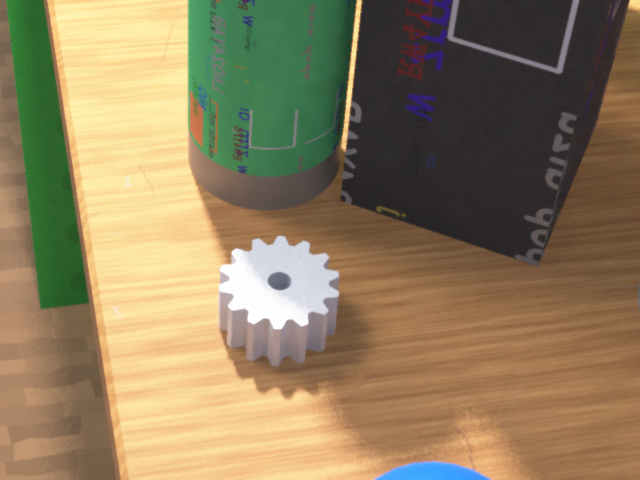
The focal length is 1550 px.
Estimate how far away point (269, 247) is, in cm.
44.2
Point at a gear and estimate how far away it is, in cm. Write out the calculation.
Position in the image: (278, 300)
Edge pixels: (275, 365), (281, 236)
Apparent size = sqrt((281 - 275)^2 + (365 - 236)^2) = 129 px
Real size ≈ 3.8 cm
Depth = focal length * real size / apparent size = 1550 * 3.8 / 129 = 45.7 cm
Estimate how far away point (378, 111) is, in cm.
44.6
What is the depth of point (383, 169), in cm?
46.1
